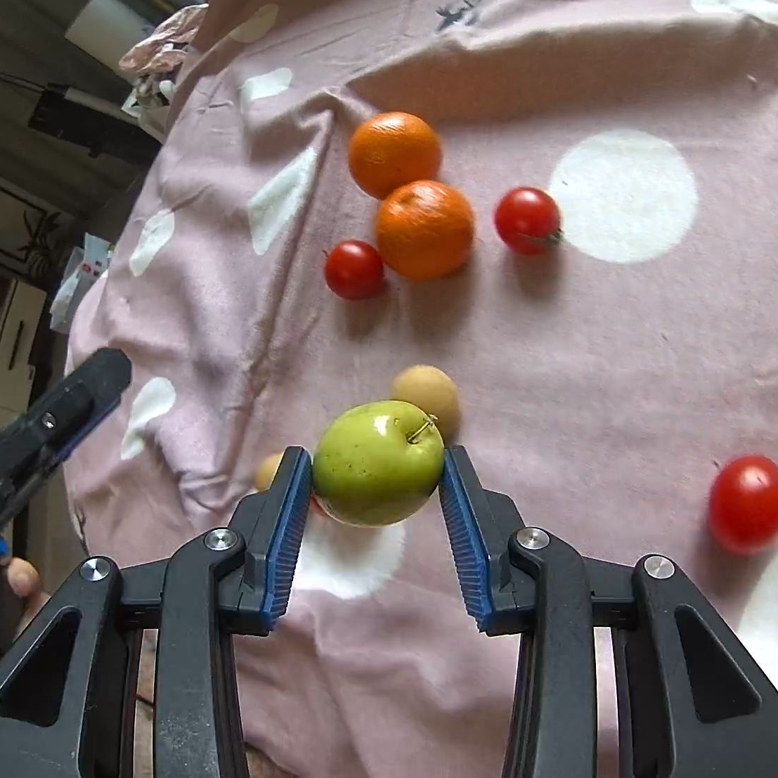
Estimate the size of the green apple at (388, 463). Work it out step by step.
Real size ~ 3.7 cm
Edge pixels: (312, 463), (444, 463)
Size in pixels = 444 - 312 = 132 px
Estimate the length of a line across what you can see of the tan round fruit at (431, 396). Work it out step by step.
Real size ~ 2.9 cm
Edge pixels: (400, 372), (461, 420)
Size in pixels = sqrt((461 - 400)**2 + (420 - 372)**2) = 78 px
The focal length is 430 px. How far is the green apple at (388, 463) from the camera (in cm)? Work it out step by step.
Distance from the camera = focal length * real size / size in pixels = 430 * 3.7 / 132 = 12.1 cm
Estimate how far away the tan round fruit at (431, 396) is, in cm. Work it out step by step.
Distance from the camera = focal length * real size / size in pixels = 430 * 2.9 / 78 = 16.0 cm
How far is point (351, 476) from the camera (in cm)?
11.2
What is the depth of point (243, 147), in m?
0.32
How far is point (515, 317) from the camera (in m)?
0.17
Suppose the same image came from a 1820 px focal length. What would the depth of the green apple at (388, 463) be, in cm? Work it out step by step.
Distance from the camera = focal length * real size / size in pixels = 1820 * 3.7 / 132 = 51.0 cm
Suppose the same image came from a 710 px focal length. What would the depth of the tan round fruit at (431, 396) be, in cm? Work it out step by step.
Distance from the camera = focal length * real size / size in pixels = 710 * 2.9 / 78 = 26.4 cm
